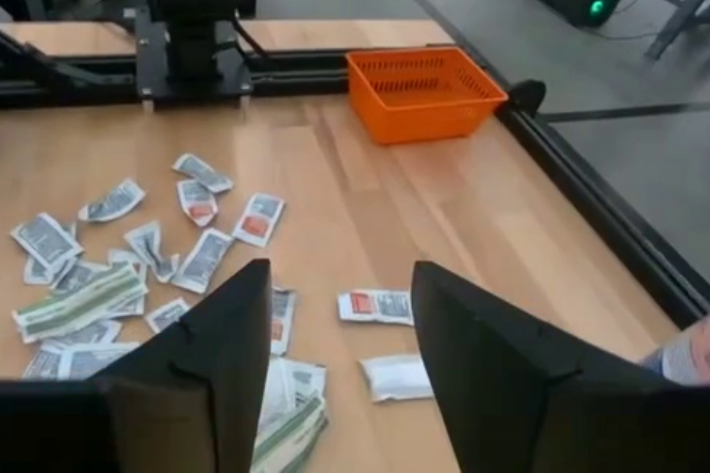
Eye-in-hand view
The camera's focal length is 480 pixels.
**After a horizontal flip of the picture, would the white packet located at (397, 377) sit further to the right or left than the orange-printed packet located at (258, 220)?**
Left

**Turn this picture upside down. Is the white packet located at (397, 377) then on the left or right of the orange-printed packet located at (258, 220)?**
Left

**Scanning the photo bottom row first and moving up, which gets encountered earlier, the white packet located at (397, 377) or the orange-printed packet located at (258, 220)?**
The white packet

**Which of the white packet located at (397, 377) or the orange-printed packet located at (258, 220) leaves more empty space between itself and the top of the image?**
The white packet

